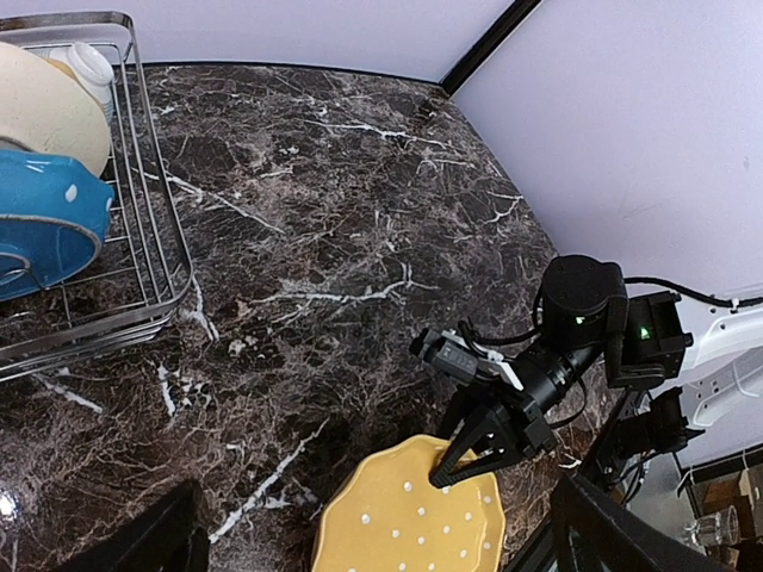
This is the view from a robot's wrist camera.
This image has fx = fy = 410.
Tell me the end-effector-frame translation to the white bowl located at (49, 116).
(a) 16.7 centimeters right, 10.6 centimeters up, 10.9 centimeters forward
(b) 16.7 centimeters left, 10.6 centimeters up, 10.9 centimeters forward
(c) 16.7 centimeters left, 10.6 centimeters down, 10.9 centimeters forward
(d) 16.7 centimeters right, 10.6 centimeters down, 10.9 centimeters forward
b
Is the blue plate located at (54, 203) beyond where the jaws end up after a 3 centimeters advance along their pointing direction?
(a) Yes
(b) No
a
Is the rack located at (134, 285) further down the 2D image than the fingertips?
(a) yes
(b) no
b
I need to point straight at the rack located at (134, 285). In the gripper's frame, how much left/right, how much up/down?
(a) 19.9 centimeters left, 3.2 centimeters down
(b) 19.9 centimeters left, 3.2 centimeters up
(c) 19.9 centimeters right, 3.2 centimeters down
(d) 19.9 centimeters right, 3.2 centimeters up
a
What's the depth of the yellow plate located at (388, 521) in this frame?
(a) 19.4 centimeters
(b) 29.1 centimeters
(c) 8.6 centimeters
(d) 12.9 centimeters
b
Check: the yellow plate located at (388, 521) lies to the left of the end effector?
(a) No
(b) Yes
a
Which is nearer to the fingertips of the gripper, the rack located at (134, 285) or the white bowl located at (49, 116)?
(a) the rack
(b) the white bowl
b
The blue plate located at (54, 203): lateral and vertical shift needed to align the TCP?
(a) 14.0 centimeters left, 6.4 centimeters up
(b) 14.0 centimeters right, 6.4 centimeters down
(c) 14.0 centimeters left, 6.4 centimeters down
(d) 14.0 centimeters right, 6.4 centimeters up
a
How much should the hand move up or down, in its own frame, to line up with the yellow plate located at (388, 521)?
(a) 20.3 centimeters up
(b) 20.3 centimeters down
b
